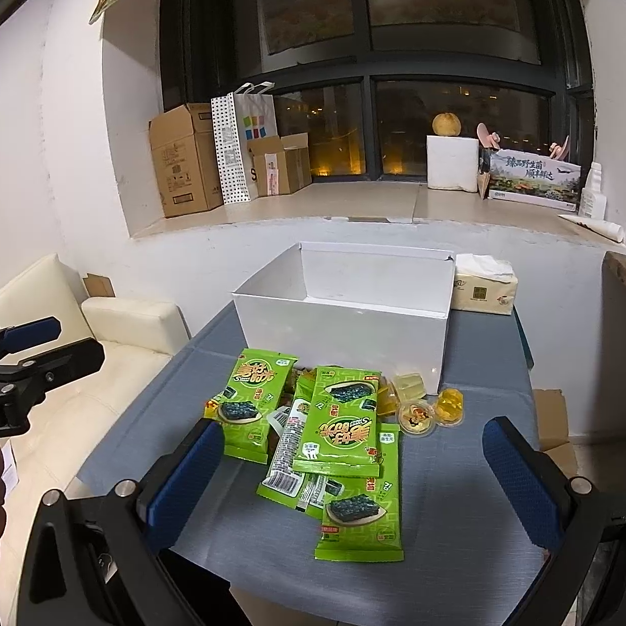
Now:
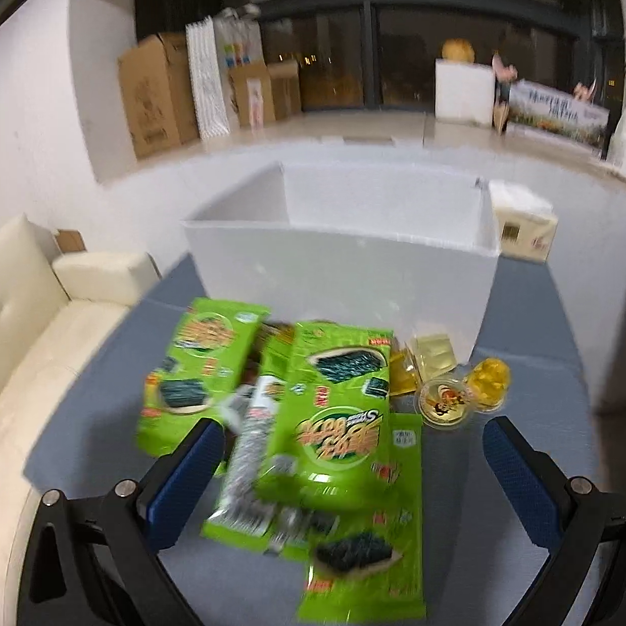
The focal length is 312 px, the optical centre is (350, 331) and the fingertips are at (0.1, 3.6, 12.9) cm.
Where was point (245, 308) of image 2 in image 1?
[281, 356]
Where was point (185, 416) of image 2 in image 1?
[241, 424]
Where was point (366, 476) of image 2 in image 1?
[361, 455]
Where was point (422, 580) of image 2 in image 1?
[399, 532]
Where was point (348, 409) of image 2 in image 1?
[350, 417]
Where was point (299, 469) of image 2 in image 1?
[319, 451]
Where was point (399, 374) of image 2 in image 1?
[385, 400]
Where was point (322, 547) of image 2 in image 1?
[332, 504]
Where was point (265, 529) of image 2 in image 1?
[297, 491]
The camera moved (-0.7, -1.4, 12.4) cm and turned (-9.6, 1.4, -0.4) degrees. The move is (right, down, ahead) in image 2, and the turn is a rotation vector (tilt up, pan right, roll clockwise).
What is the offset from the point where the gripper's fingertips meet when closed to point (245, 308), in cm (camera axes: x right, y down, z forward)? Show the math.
In image 1: (281, 356)
Lens distortion: small
Corrected for the turn = (281, 356) rotated by (9.6, -1.4, 0.4) degrees = (273, 303)
Shift in x = 273 - 245 = 28 px
Pixels from centre = 273 - 350 = -77 px
Depth = (focal length × move right - pixels from centre × move ahead) / shift = (312 × (-0.7) - (-77) × 12.4) / 28 = (-218.4 - (-954.8)) / 28 = 736.4 / 28 = 26.3 cm
Right of the camera ≈ -9.3 cm
Down from the camera ≈ -2.0 cm
Offset = (right, down, depth) - fingertips = (-9.3, -2.0, 26.3) - (0.1, 3.6, 12.9) = (-9.4, -5.6, 13.4) cm
Is that point where the fingertips would close? no
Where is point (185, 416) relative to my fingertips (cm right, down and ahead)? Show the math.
In image 1: (241, 424)
Lens distortion: too large to triangulate
Depth ≈ 19.8 cm
Right of the camera ≈ -12.1 cm
Down from the camera ≈ 6.2 cm
Offset = (right, down, depth) - fingertips = (-12.1, 6.2, 19.8) - (0.1, 3.6, 12.9) = (-12.2, 2.6, 6.9) cm
Is that point where the fingertips would close? no
